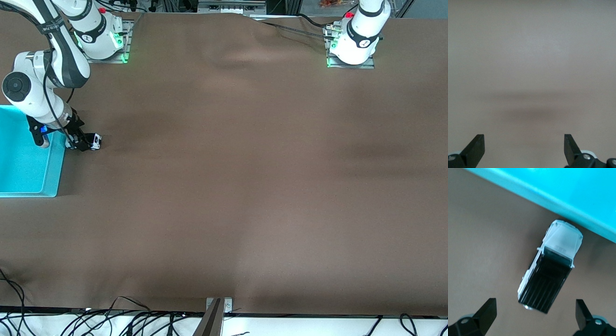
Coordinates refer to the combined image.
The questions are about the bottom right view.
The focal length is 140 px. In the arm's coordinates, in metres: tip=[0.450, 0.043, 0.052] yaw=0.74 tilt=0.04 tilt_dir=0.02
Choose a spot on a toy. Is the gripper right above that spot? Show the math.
Toy: pixel (550, 267)
Going straight down, the gripper lands at: (537, 297)
Offset right in the image ≈ 0.017 m
Offset up in the image ≈ 0.038 m
Image right, in the arm's axes = (cos(yaw), sin(yaw)) = (cos(0.74), sin(0.74)) = (0.738, 0.674)
Image up, in the arm's axes = (-sin(yaw), cos(yaw)) = (-0.674, 0.738)
Move = offset right · image right + offset up · image up = 0.017 · (0.738, 0.674) + 0.038 · (-0.674, 0.738) = (-0.013, 0.040) m
New position = tip + move = (0.450, 0.043) + (-0.013, 0.040) = (0.437, 0.083) m
Length of the move = √((-0.013)² + 0.040²) = 0.042 m
Lined up (within 0.02 m)? 0.042 ≥ 0.02, so no
